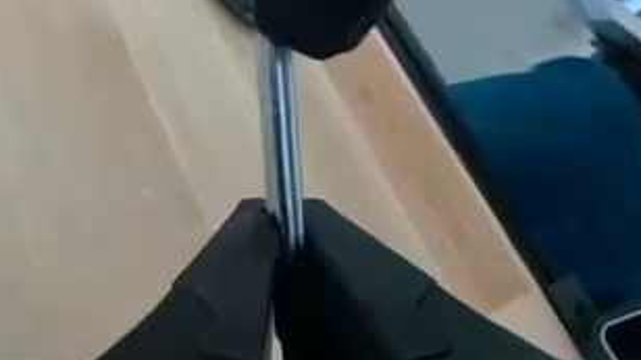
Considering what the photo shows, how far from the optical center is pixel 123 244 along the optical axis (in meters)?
0.182

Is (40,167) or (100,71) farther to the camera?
(100,71)

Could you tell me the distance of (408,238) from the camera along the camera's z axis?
0.262m

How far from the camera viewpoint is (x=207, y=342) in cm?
6.2

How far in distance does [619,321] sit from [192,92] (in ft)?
0.565

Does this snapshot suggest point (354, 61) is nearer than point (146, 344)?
No

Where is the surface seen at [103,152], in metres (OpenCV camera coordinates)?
(-0.064, -0.008, 0.193)

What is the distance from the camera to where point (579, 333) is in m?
0.275

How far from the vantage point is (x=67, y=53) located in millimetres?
202

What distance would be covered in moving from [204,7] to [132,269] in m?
0.119

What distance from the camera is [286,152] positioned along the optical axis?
0.093 meters

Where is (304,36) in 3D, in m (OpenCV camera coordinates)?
(-0.002, -0.018, 0.085)

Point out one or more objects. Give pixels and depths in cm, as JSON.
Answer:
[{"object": "thin silver wrench", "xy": [284, 159], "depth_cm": 9.3}]

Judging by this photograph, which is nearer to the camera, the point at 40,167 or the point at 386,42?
the point at 40,167

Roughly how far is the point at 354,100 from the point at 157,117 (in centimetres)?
10.0

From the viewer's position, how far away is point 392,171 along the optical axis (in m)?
0.277

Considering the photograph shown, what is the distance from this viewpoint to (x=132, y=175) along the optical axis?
0.643ft
